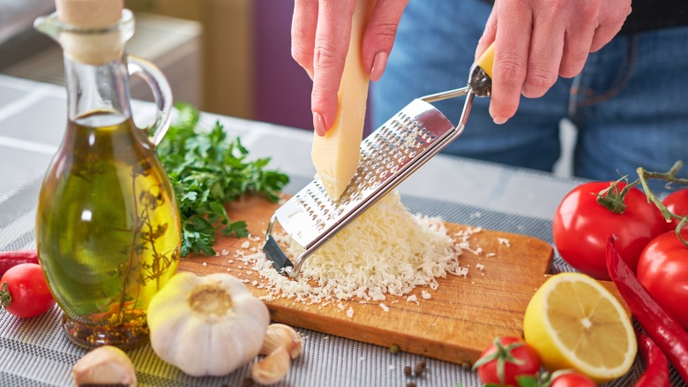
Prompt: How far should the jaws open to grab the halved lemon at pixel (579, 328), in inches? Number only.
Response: 2.6

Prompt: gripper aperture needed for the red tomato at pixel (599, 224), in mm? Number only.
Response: 70

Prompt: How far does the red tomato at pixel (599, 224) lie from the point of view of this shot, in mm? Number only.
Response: 710

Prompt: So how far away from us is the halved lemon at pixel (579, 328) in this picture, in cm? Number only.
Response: 62.3

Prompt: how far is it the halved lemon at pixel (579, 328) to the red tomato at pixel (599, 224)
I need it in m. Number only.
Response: 0.107

